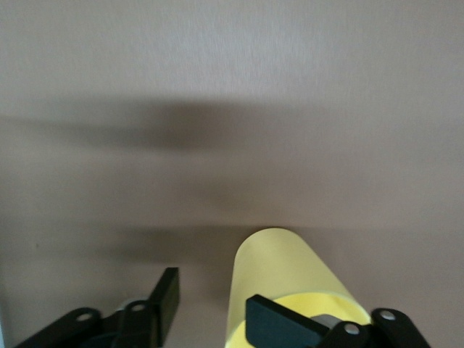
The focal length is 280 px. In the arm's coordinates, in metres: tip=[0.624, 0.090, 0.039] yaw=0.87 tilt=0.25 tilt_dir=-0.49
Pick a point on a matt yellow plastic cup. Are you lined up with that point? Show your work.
Matt yellow plastic cup: at (280, 275)
Where the gripper would land: (216, 244)
Gap right in the image ≈ 0.032 m
Gap up in the image ≈ 0.022 m (measured in the arm's xy plane; from this camera angle, the point appears below the landing spot)
Image right, in the arm's axes = (cos(yaw), sin(yaw)) = (cos(0.87), sin(0.87)) = (0.645, 0.764)
Image up, in the arm's axes = (-sin(yaw), cos(yaw)) = (-0.764, 0.645)
Move = gap right · image right + gap up · image up = 0.032 · (0.645, 0.764) + 0.022 · (-0.764, 0.645) = (0.004, 0.039) m
Target = tip + move = (0.624, 0.090) + (0.004, 0.039) = (0.628, 0.129) m
Distance to move = √(0.004² + 0.039²) = 0.039 m
Lined up (within 0.02 m)? 0.039 ≥ 0.02, so no
